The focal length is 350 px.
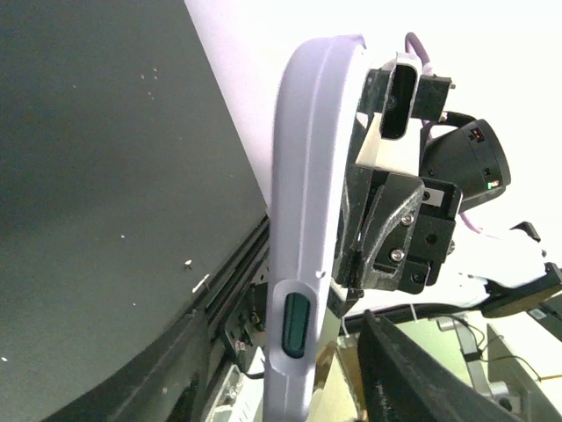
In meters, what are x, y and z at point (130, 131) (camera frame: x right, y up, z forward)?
(-0.161, 0.088, 0.365)

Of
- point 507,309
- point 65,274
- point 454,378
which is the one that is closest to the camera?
point 454,378

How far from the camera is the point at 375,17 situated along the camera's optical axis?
2.072 ft

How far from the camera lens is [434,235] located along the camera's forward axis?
0.205 m

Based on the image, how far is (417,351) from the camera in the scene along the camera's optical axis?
0.069m

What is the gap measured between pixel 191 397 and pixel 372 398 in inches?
1.71

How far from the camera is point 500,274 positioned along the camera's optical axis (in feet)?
1.336

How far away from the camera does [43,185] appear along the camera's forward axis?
0.820 ft

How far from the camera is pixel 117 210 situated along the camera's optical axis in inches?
12.29

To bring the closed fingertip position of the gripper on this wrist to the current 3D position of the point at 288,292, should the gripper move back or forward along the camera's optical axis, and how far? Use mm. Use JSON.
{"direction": "back", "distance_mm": 29}

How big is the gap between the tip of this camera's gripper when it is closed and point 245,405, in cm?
36.6

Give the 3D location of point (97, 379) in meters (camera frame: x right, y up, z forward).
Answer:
(-0.131, -0.118, 0.244)

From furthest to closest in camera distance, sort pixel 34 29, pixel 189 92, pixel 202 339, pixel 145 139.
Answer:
pixel 189 92 → pixel 145 139 → pixel 34 29 → pixel 202 339

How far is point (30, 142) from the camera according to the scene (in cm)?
25.0

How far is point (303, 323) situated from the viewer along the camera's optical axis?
2.69 inches

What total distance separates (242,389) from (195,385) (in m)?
0.366

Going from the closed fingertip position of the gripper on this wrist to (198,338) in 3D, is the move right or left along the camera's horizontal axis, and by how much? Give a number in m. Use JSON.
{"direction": "left", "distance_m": 0.021}

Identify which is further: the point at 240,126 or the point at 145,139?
the point at 240,126

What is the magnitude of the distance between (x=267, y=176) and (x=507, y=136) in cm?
47.6

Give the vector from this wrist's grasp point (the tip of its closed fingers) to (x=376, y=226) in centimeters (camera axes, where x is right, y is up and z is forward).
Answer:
(4.0, 2.8, 5.3)

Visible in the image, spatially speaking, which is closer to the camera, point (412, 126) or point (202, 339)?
point (202, 339)

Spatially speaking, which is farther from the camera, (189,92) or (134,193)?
(189,92)

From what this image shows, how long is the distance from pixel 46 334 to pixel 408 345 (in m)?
0.237

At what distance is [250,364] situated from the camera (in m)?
0.434

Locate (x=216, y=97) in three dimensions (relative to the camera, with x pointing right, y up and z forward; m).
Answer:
(-0.119, 0.214, 0.633)

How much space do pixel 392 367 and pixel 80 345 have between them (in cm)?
24.4

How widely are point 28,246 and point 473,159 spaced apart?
31.1 cm
